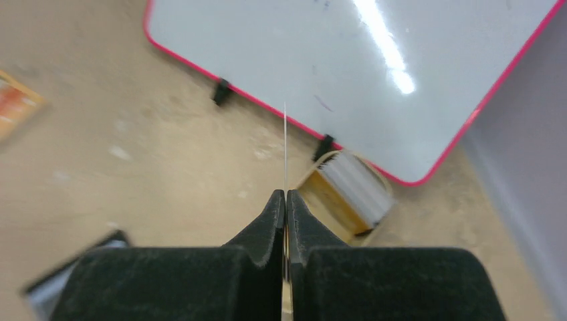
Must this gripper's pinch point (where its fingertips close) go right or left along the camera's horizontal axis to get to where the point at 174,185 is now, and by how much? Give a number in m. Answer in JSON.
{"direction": "left", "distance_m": 0.137}

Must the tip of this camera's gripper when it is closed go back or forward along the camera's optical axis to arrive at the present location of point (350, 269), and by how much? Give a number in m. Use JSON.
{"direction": "back", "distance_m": 0.117}

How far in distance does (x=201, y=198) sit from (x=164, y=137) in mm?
93

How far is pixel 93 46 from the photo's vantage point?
0.394 m

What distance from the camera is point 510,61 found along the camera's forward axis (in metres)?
0.276

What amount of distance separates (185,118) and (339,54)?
0.208 m

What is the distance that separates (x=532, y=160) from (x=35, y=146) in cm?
61.4

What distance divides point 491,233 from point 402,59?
0.865 ft

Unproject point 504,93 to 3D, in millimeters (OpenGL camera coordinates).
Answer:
(280, 93, -372)

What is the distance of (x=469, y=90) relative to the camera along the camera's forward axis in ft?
0.952

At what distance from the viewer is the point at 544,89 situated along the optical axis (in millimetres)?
328

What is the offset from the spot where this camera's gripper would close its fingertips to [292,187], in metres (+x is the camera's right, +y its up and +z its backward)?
(0.006, -0.013, -0.215)

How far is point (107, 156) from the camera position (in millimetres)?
350

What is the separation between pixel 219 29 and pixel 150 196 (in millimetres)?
222

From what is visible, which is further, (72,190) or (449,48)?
(72,190)

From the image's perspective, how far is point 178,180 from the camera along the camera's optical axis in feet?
1.155

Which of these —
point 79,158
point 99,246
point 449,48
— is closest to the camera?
point 449,48

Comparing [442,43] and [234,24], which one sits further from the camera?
[234,24]

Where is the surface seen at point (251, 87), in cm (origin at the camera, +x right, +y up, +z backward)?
(-4.8, 9.8, -36.5)

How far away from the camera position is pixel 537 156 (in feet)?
1.173

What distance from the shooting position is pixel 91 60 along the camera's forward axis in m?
0.387

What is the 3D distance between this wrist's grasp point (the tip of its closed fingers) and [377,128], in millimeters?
216

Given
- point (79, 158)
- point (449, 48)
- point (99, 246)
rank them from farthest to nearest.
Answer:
point (79, 158)
point (99, 246)
point (449, 48)

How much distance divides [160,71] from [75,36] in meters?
0.129

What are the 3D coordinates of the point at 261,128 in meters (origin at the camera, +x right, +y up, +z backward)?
(-0.037, 0.049, -0.387)

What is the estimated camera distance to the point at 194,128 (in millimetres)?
375
